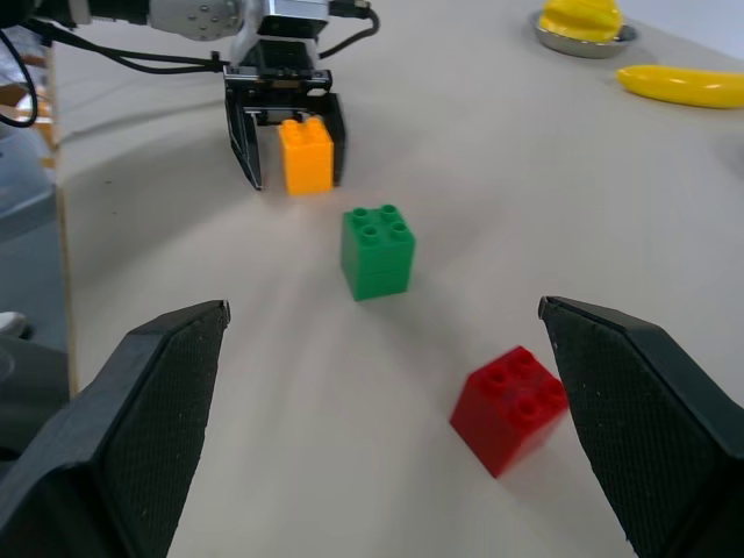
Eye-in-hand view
### For someone standing behind the camera and facing the same way, is the red cube near (513,400) to their right or left of the orange-yellow cube near (306,142)?
right

### If a robot asked for the item further left, in the camera's view, chose wrongly, which did it take, the red cube near (513,400) or the green cube near (378,243)?
the red cube

### Would the red cube near (513,400) take up more of the picture if it were relocated to the orange-yellow cube near (306,142)'s position?
no

### If paint floods the photo upward from the bottom, does the red cube near (513,400) stay clear of it longer than the orange-yellow cube near (306,142)?
no

### In a depth image where larger numbers mean farther from the camera, which would have the smaller value, the red cube near (513,400) or the orange-yellow cube near (306,142)?
the red cube

